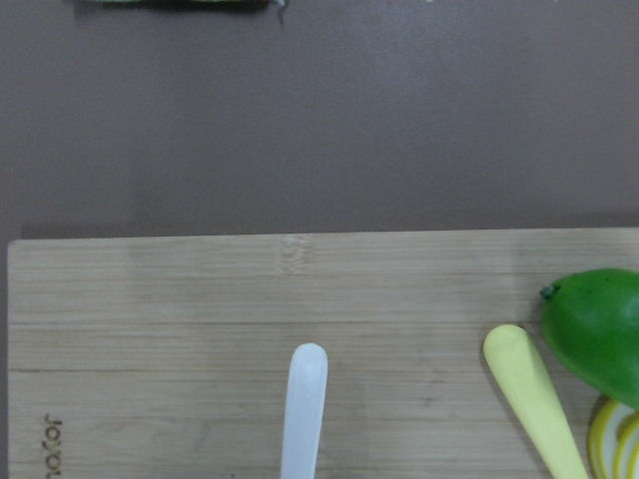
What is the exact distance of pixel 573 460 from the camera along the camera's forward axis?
19.8cm

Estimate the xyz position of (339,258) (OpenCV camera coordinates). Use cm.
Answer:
(0.9, 1.0, 21.8)

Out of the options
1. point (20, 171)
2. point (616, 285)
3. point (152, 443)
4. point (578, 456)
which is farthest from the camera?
point (20, 171)

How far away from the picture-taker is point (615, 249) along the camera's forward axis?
20.9 centimetres

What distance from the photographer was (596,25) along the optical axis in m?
0.227

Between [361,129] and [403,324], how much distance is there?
9.9cm

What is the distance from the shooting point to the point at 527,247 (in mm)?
212

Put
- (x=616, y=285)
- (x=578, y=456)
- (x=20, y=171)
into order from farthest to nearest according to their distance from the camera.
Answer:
(x=20, y=171)
(x=578, y=456)
(x=616, y=285)

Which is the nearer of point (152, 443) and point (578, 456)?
point (578, 456)

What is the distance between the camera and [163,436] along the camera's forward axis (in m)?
0.222

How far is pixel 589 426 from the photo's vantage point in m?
0.205

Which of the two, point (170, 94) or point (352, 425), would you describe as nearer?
point (352, 425)

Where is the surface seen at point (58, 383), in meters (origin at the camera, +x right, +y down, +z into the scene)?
(-0.130, 0.072, 0.228)

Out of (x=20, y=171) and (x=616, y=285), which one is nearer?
(x=616, y=285)

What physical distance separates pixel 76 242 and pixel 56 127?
0.216ft

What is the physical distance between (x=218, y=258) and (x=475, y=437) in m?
0.145

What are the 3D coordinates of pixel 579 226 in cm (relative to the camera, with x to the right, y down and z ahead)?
(12.6, -0.6, 22.4)

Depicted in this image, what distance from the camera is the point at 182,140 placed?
239 millimetres

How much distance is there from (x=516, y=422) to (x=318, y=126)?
0.554 feet

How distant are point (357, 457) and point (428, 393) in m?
0.044

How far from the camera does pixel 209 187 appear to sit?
0.238 m

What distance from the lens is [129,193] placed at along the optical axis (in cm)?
24.0

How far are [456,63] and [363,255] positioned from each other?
108 mm
